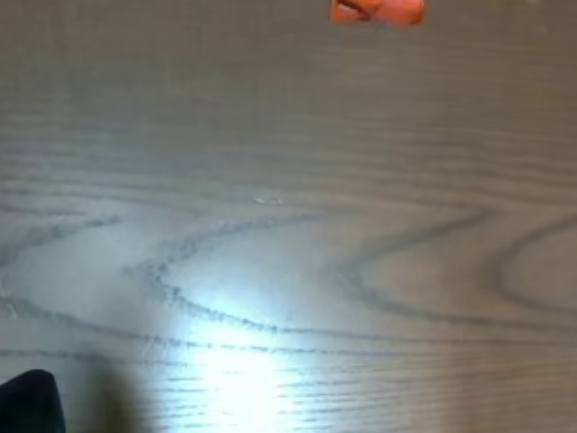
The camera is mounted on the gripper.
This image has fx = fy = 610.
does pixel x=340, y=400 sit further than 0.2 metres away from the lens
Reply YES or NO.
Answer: YES
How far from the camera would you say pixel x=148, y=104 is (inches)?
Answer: 12.9 inches
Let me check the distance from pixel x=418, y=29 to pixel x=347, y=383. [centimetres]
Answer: 22.3 centimetres
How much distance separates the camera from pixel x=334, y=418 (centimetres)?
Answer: 39.7 centimetres
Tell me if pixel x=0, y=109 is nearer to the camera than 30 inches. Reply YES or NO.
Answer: YES
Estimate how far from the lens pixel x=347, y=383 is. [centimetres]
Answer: 39.2 centimetres
